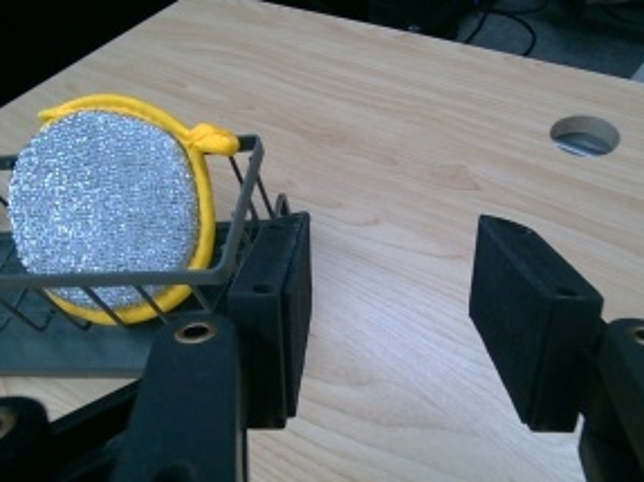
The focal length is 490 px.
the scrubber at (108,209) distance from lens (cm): 25.2
